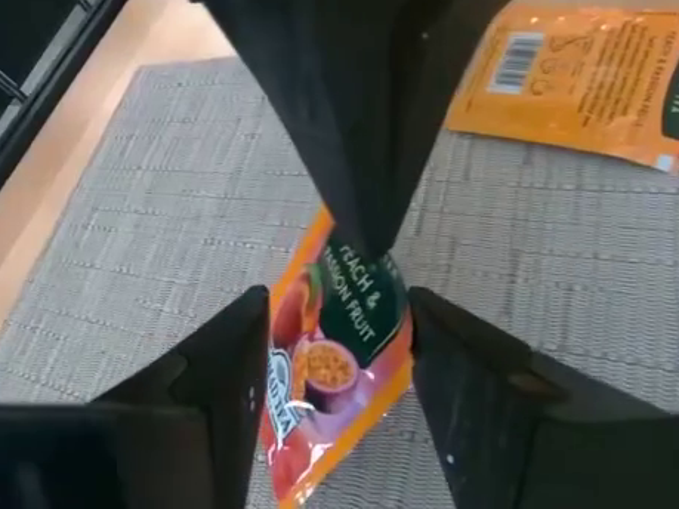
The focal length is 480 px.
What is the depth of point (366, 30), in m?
0.09
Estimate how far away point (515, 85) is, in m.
0.18
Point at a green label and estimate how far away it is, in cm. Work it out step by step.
Location: (366, 293)
Opposite edges: (322, 291), (401, 321)
Size in the image = √((401 - 322)² + (321 - 291)²) = 85 px
Real size ≈ 2.2 cm
Depth = focal length · real size / size in the image = 480 · 2.2 / 85 = 12.4 cm
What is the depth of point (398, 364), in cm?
11.4
